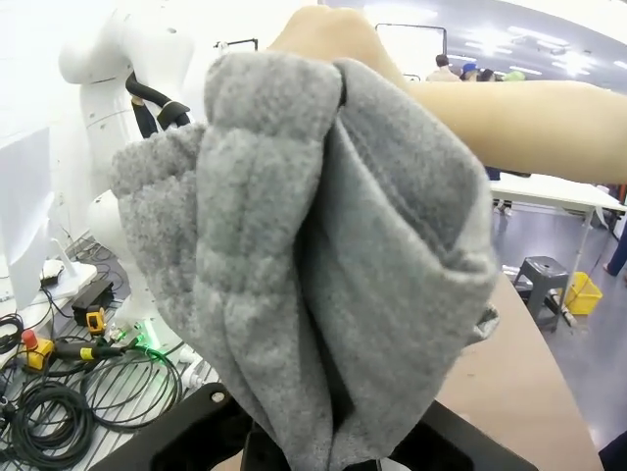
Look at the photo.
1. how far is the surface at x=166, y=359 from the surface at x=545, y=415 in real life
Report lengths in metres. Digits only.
0.754
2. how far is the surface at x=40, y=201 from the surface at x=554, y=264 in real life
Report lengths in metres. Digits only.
2.510
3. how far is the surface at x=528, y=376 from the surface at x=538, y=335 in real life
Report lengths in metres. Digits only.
0.135
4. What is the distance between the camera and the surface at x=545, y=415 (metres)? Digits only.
0.426
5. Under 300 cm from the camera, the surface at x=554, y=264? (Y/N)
Y.
